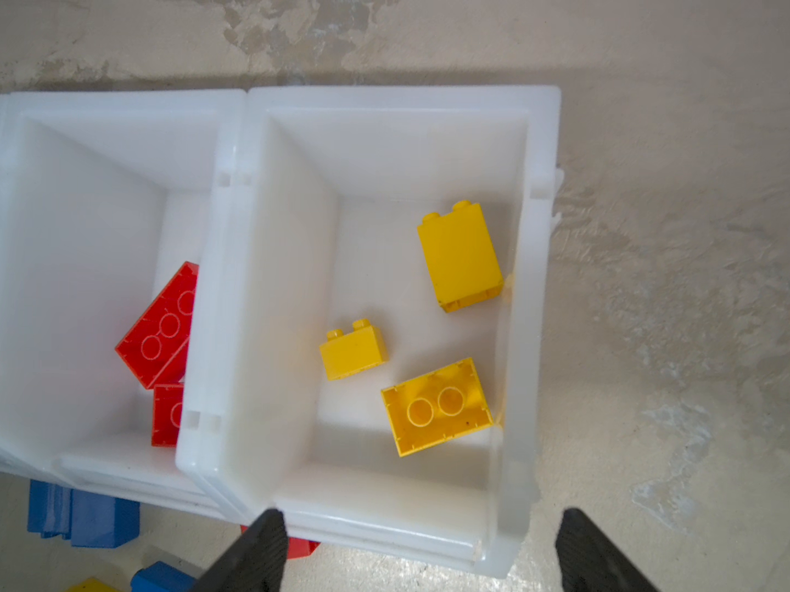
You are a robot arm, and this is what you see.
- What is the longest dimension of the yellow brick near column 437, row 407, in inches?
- Roughly 1.9 in at its longest.
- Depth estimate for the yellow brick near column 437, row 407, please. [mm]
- About 183 mm from the camera.
